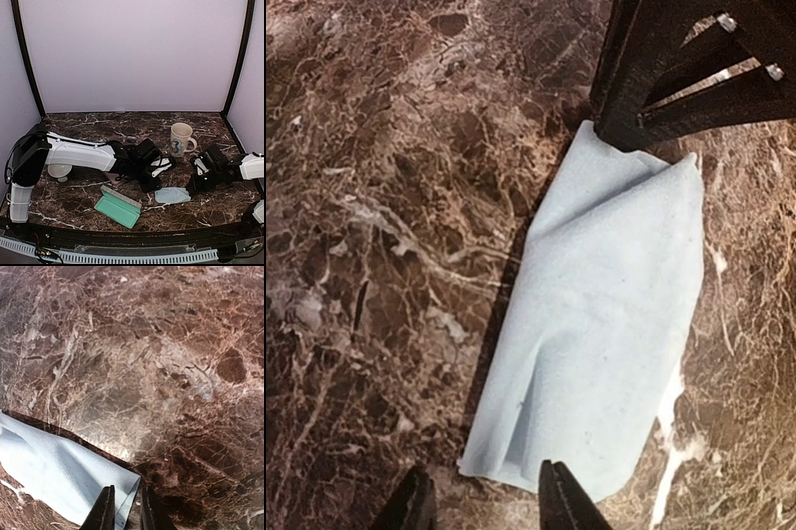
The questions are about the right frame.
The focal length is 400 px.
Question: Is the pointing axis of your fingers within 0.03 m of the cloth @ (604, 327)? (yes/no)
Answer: no

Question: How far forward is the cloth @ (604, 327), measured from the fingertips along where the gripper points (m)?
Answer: 0.051

